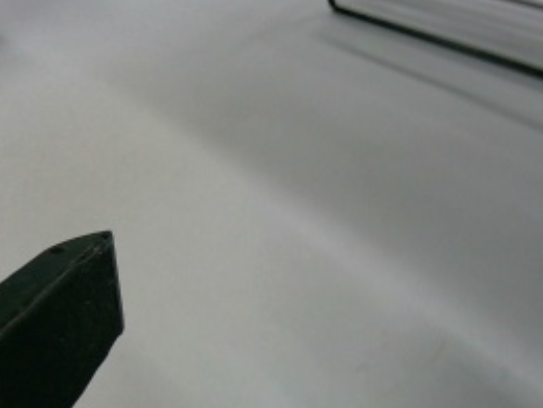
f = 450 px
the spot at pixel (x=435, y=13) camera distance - 242 mm
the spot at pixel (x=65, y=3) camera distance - 362 mm
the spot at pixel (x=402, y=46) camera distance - 230 mm
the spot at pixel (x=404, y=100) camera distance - 206 mm
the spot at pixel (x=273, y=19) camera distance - 275 mm
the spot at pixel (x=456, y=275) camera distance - 148 mm
